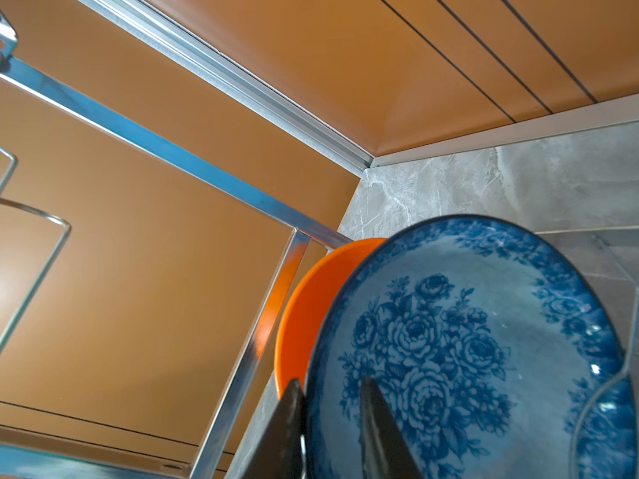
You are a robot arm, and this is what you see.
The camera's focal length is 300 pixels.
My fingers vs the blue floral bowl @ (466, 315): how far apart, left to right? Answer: Right 6.2 cm.
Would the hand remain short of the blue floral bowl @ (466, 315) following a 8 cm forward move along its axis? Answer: No.
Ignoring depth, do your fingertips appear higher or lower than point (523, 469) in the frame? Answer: Higher.
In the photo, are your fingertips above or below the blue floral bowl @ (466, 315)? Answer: Below.
